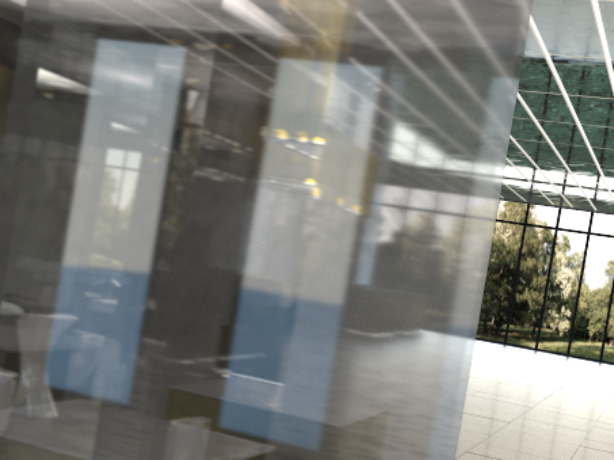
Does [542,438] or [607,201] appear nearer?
[542,438]

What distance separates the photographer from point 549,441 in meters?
19.2

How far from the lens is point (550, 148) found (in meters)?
30.5

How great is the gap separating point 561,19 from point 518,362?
78.2 ft

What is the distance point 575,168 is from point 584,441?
15.5 metres

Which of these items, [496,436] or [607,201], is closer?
[496,436]

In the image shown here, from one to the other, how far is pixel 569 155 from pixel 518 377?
5.96 m

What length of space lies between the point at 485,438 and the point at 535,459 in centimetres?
132

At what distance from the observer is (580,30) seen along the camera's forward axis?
16.8 metres

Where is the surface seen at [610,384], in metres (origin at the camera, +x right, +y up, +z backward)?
(8.73, -4.55, -36.06)

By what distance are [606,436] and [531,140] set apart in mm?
9742

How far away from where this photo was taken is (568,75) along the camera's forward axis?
20.2m

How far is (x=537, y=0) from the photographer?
15.4 meters

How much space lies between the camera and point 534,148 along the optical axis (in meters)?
31.0

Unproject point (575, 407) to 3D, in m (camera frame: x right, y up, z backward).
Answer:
(5.62, -3.81, -26.15)

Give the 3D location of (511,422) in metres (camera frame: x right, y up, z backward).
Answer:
(3.46, -3.34, -20.92)

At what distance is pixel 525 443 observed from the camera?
18.4 meters

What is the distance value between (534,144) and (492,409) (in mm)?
9517

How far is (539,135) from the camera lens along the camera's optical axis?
1111 inches

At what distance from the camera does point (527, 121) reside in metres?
26.3
